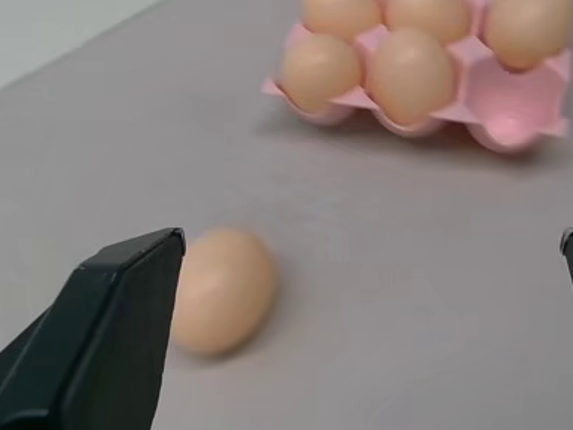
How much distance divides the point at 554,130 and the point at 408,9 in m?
0.09

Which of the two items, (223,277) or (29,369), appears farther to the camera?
(223,277)

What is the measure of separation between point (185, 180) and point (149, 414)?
18.6 cm

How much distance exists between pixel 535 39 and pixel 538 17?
0.42 inches

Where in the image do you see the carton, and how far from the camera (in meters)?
[521,110], 0.252 meters

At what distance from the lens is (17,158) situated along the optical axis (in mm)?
290

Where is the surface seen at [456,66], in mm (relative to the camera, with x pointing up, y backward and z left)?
(67, -261, -77)

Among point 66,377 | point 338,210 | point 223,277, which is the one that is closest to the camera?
point 66,377

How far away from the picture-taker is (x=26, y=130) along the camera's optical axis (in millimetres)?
304

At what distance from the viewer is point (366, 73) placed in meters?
0.26

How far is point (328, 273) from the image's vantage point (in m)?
0.22

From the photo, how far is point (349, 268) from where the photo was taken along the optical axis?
0.717 feet

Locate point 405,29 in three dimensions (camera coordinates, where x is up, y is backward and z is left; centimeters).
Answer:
(8.2, -25.8, -5.3)

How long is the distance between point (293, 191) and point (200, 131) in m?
0.07

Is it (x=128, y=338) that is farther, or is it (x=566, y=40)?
(x=566, y=40)

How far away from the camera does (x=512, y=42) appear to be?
0.26m

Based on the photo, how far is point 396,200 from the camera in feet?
0.79

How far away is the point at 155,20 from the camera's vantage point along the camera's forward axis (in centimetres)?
36.7
